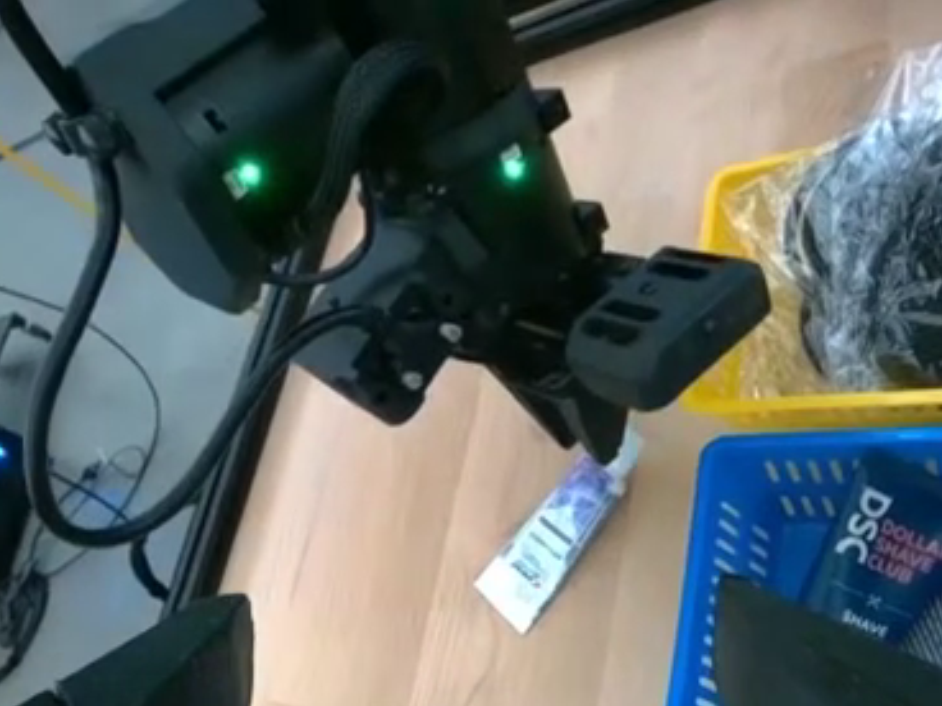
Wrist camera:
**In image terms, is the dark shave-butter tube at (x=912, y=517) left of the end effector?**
no

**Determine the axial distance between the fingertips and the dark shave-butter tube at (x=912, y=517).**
15 centimeters

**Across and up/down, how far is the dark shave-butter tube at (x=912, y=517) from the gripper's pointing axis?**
right by 15 centimeters, down by 5 centimeters

